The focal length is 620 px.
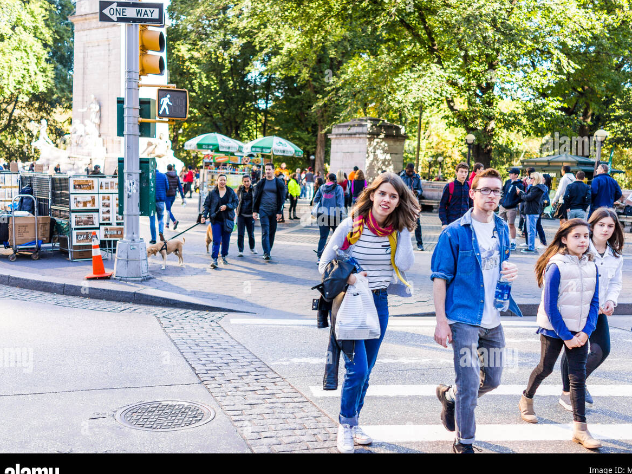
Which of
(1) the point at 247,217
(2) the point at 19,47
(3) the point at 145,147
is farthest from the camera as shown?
(2) the point at 19,47

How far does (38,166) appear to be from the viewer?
30501 mm

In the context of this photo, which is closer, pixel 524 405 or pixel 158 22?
pixel 524 405

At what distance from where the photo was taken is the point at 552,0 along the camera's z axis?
2164cm

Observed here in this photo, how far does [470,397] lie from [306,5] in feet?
74.1

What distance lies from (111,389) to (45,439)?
1.02 metres

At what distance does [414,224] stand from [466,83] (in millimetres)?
19518

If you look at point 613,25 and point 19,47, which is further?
point 19,47

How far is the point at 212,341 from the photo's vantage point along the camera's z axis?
6589 millimetres

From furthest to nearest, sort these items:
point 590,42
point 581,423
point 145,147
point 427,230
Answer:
point 145,147 > point 590,42 > point 427,230 > point 581,423

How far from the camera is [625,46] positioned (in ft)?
81.7

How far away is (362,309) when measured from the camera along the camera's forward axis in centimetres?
383

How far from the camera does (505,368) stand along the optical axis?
591 centimetres

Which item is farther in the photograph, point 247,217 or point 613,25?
point 613,25

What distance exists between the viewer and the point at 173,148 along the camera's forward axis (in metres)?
52.3

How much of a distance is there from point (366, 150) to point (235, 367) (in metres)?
16.9

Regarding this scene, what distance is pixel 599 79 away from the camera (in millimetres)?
24928

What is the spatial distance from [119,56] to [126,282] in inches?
980

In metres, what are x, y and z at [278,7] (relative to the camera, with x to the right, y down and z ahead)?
(-1.45, -8.91, 24.26)

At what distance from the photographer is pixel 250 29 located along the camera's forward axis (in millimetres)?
36014

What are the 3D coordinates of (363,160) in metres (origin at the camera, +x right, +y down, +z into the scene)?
(1.67, -2.72, 21.96)

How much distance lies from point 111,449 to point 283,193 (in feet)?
29.2

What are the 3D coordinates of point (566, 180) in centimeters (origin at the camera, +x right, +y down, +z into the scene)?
(575, -131, 1414)
